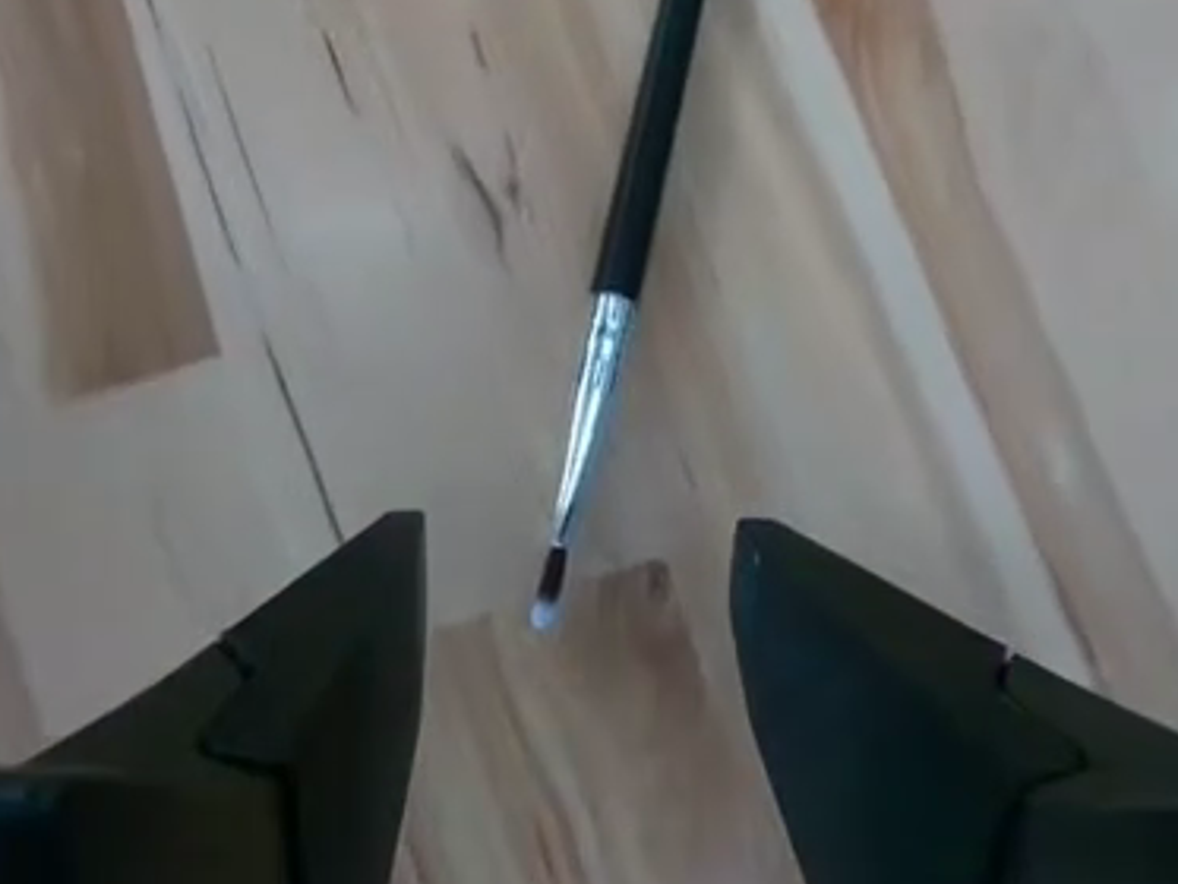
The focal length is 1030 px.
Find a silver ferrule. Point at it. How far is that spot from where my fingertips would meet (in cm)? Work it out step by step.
Where the fingertips would meet: at (584, 582), depth ~ 11.0 cm
Silver ferrule: at (614, 317), depth ~ 12.6 cm
Ahead = object depth - fingertip depth = 12.6 - 11.0 = 1.6 cm
Right of the fingertips ~ 0.5 cm
Down from the fingertips ~ -3.0 cm
Distance = sqrt(ahead**2 + right**2 + down**2) = sqrt(1.6**2 + 0.5**2 + (-3.0)**2) = 3.4 cm
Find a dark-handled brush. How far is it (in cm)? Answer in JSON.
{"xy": [677, 29], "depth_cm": 13.3}
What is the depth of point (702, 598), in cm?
12.2
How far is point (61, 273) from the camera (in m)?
0.127
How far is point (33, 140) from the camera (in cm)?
13.0
